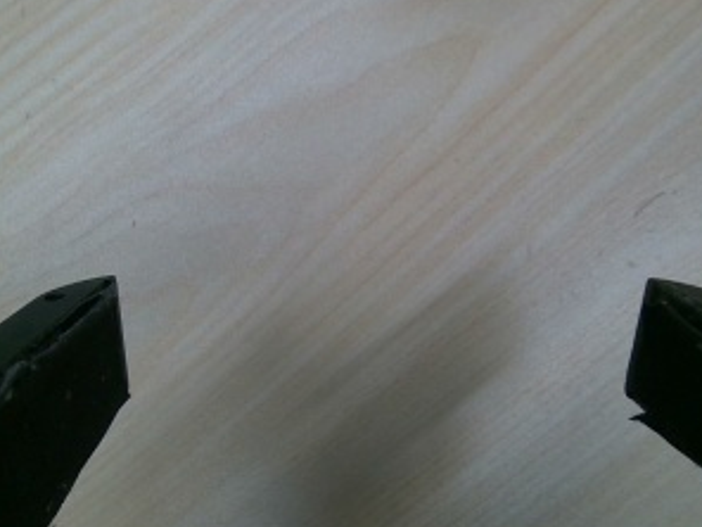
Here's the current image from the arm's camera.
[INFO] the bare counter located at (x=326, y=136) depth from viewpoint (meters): 0.13
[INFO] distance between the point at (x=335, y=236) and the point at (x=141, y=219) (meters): 0.05
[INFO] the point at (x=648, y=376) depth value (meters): 0.08
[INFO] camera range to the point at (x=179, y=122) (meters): 0.13
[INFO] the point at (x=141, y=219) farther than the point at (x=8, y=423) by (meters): 0.07
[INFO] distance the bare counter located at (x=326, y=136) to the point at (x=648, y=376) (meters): 0.09
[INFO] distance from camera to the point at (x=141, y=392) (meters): 0.13
